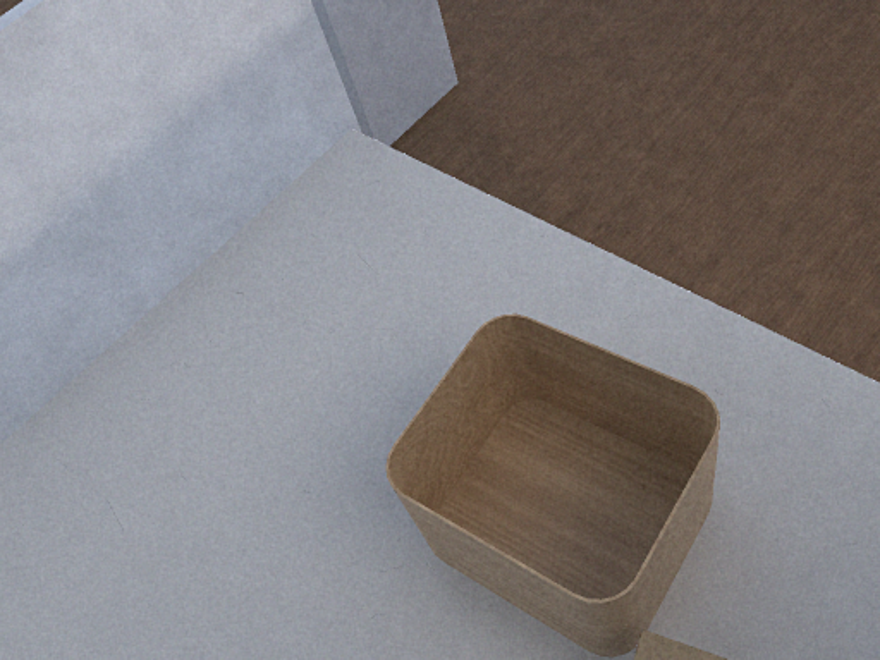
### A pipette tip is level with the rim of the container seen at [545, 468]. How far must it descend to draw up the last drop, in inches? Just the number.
5.1

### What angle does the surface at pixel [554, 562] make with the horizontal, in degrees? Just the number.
0

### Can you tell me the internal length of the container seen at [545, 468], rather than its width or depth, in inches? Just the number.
7.5

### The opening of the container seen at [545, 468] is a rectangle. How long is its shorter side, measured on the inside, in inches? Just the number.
6.5

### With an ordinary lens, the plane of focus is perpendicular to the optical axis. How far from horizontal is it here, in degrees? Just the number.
37

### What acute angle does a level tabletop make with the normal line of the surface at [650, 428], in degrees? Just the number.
0

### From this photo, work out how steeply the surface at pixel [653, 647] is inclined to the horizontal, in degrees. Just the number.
0

